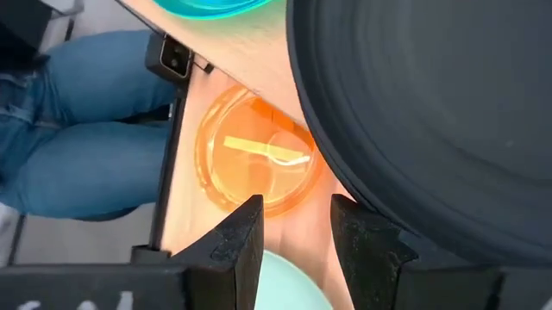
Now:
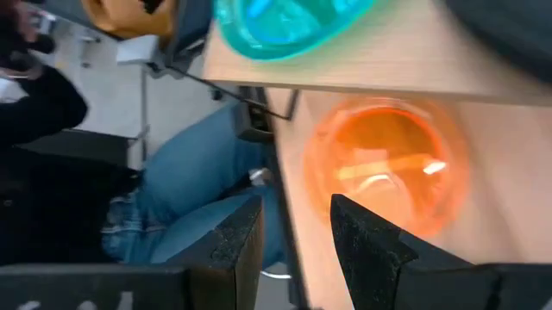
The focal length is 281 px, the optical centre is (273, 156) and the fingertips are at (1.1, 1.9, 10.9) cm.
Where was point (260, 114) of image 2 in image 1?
[182, 54]
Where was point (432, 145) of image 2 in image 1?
[309, 141]
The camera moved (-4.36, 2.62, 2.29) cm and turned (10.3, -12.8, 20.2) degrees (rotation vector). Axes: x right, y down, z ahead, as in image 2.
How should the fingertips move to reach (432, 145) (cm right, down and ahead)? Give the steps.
Match in image 1: (309, 141)
Lens distortion: small
Corrected for the turn = (309, 141) rotated by (-10.3, 12.8, -20.2) degrees = (376, 168)
Disparity in x = 376 - 432 = -56 px
Pixels from centre = 376 - 273 = 103 px
Depth = (focal length * move right - pixels from centre * move ahead) / disparity = (281 * (-4.36) - 103 * 2.29) / (-56) = (-1225.16 - 235.87) / (-56) = -1461.03 / (-56) = 26.1 cm
Right of the camera = (x - centre x) * depth / focal length = (432 - 273) * 26.1 / 281 = 14.8 cm
Down from the camera = (y - centre y) * depth / focal length = (145 - 156) * 26.1 / 281 = -1.0 cm
Offset = (right, down, depth) - fingertips = (14.8, -1.0, 26.1) - (1.1, 1.9, 10.9) = (13.7, -2.9, 15.2) cm
Is that point where the fingertips would close? no
